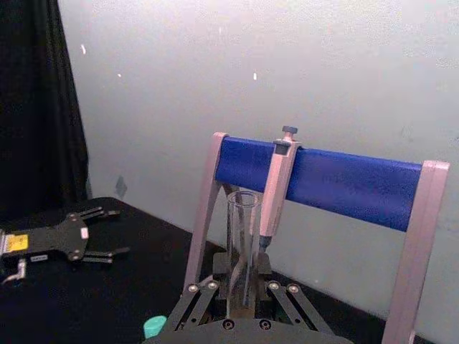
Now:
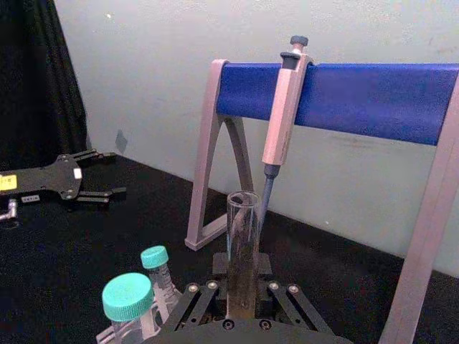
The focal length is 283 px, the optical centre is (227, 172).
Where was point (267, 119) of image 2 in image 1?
[262, 192]
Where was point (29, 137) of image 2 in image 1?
[32, 179]
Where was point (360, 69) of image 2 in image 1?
[340, 158]
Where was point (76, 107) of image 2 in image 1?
[80, 151]
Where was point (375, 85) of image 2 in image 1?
[353, 174]
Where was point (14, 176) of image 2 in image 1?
[26, 236]
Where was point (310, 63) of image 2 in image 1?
[299, 147]
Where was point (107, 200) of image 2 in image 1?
[111, 260]
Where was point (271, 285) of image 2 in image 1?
on the gripper
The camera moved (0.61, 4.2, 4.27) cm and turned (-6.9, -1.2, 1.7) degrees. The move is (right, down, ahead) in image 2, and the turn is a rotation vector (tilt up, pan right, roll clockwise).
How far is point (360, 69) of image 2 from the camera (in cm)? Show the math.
Match in image 1: (340, 158)
Lens distortion: small
Corrected for the turn = (340, 158) rotated by (6.9, 1.2, -1.7) degrees = (348, 120)
Disparity in y = 120 − 69 = 51 px
Pixels from centre = 120 − 172 = -52 px
Depth = (focal length × move down − pixels from centre × move ahead) ÷ disparity = (283 × 4.2 − (-52) × 4.27) ÷ 51 = (1188.6 − (-222.04)) ÷ 51 = 1410.64 ÷ 51 = 27.7 cm
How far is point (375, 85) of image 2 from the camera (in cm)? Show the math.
Match in image 1: (353, 174)
Lens distortion: small
Corrected for the turn = (353, 174) rotated by (6.9, 1.2, -1.7) degrees = (361, 136)
Disparity in y = 136 − 85 = 51 px
Pixels from centre = 136 − 172 = -36 px
Depth = (focal length × move down − pixels from centre × move ahead) ÷ disparity = (283 × 4.2 − (-36) × 4.27) ÷ 51 = (1188.6 − (-153.72)) ÷ 51 = 1342.32 ÷ 51 = 26.3 cm
